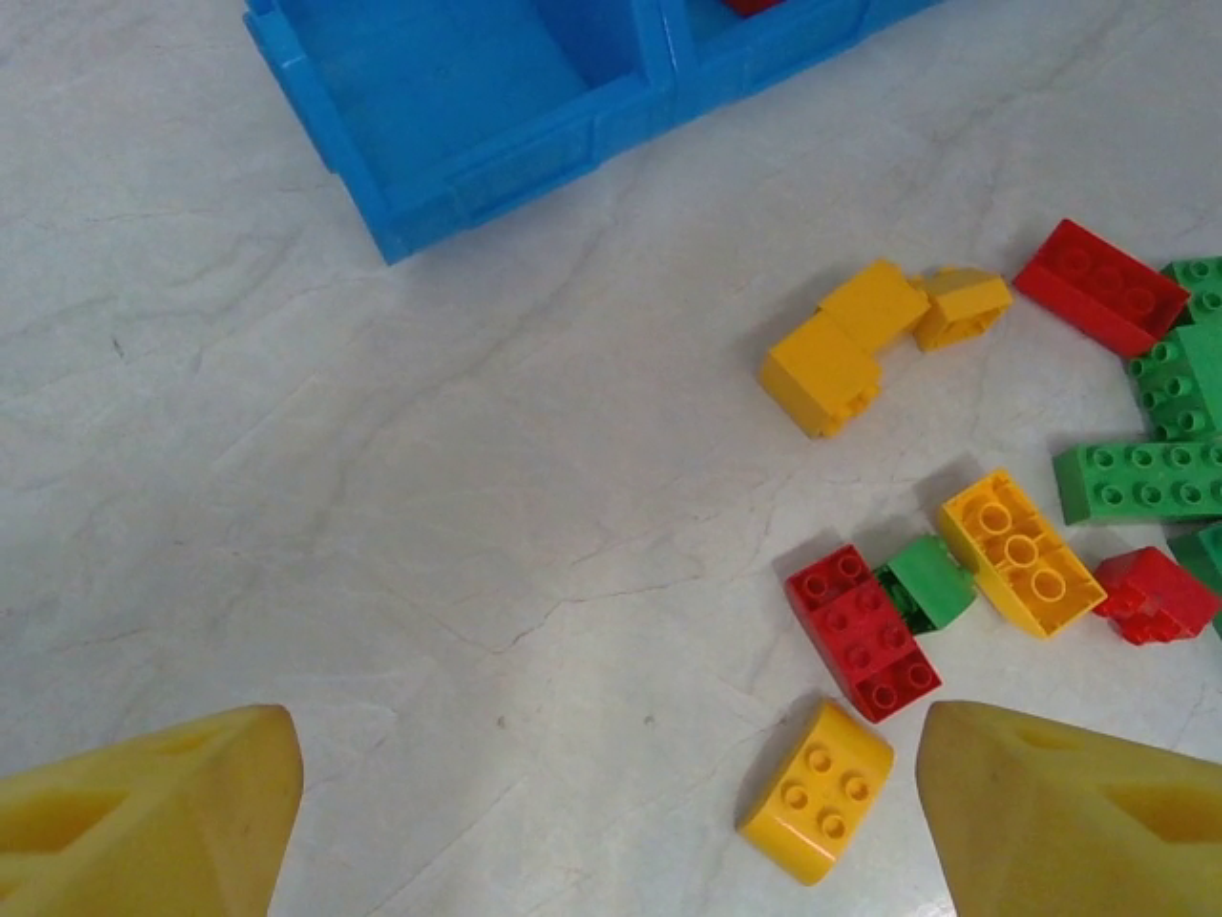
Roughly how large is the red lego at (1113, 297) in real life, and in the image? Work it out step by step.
Actual size ≈ 6.5 cm
Edge pixels: (1038, 249), (1167, 332)
Size in pixels = sqrt((1167 - 1038)^2 + (332 - 249)^2) = 153 px
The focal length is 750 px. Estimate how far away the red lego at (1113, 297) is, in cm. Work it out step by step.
Depth = focal length * actual size / size in pixels = 750 * 6.5 / 153 = 31.9 cm
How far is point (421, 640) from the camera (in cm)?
31.7
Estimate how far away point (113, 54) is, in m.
0.42
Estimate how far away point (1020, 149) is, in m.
0.38
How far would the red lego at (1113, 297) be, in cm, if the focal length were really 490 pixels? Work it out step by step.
Depth = focal length * actual size / size in pixels = 490 * 6.5 / 153 = 20.8 cm
